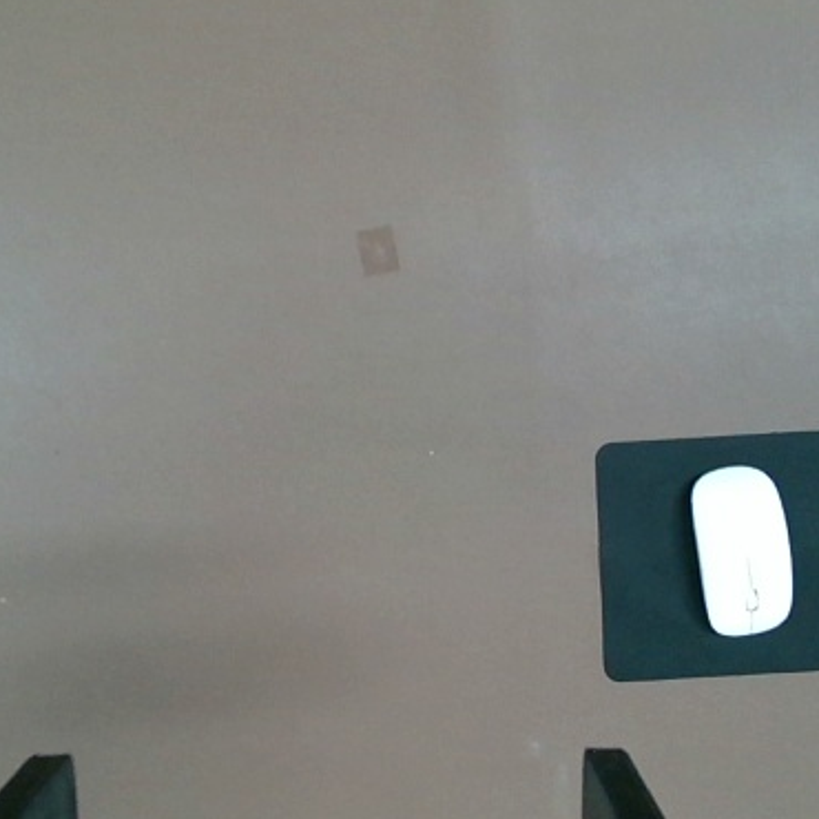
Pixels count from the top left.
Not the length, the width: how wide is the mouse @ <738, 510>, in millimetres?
60
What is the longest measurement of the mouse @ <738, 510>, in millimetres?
111
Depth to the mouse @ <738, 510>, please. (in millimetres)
555
